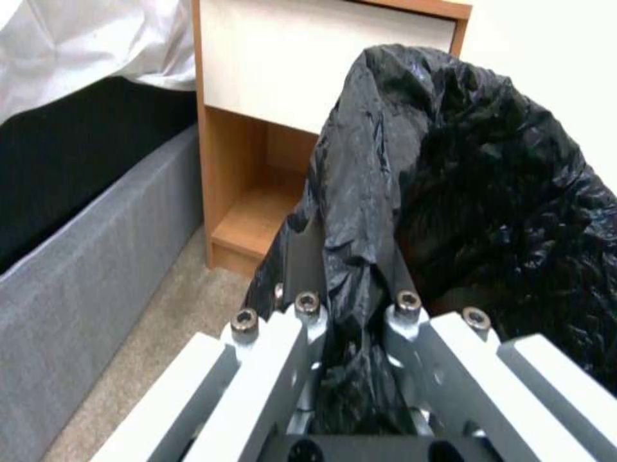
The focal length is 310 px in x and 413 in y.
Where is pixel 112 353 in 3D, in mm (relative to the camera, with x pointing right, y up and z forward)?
(-322, -152, 506)

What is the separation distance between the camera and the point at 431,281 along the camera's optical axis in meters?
0.226

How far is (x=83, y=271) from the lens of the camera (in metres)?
0.432

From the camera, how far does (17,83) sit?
0.965ft

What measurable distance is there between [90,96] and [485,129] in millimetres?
484

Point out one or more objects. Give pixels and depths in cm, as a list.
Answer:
- wrinkly black bag (488, 192): 20.4 cm

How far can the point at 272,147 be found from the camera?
2.876ft

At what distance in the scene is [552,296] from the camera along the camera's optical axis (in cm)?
21.2

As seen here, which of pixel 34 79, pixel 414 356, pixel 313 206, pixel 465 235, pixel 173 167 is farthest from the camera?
pixel 173 167

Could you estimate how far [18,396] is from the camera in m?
0.367

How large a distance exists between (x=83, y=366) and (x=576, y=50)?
3.313 feet

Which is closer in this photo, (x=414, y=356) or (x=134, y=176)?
(x=414, y=356)

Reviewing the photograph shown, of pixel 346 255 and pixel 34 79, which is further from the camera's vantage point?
pixel 34 79

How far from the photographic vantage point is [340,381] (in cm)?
9.2

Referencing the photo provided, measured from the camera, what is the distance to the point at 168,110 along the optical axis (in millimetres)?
606

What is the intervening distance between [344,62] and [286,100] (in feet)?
0.330

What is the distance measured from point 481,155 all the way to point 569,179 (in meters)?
0.055

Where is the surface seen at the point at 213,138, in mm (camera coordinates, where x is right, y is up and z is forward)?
(-177, 126, 578)
